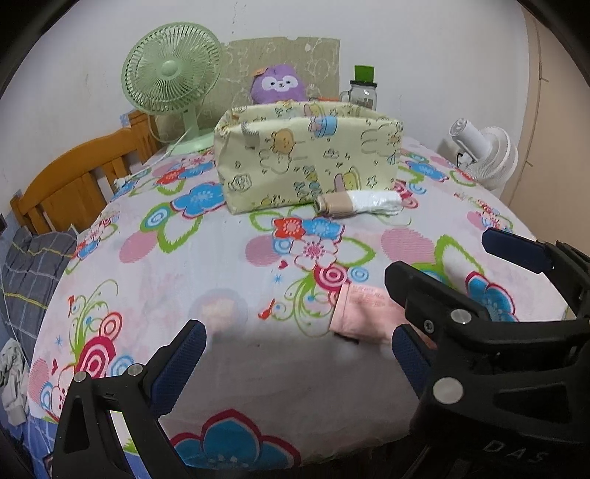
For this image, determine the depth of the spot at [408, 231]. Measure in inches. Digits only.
8.5
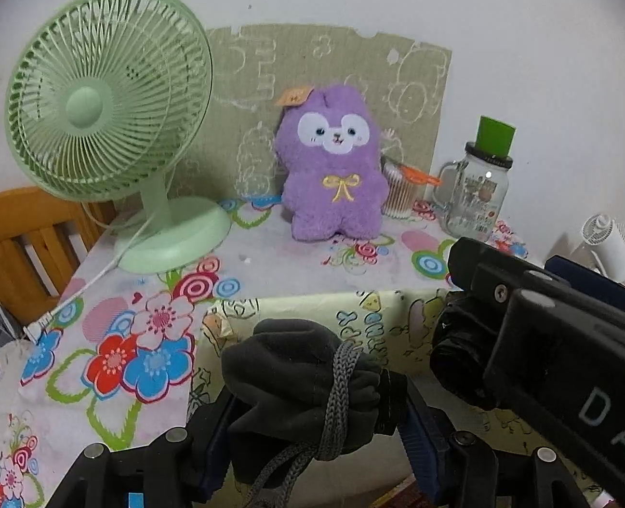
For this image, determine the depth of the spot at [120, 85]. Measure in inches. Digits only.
6.8
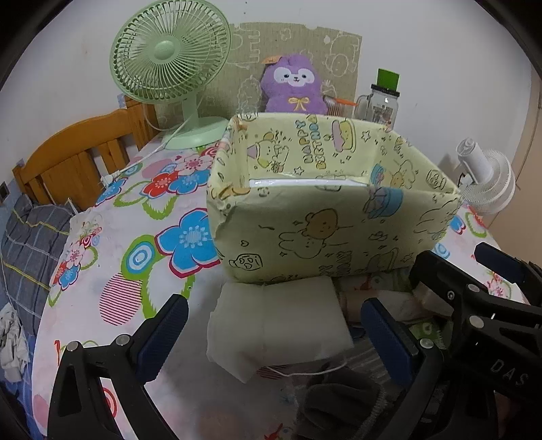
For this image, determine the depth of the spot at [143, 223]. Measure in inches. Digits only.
8.9
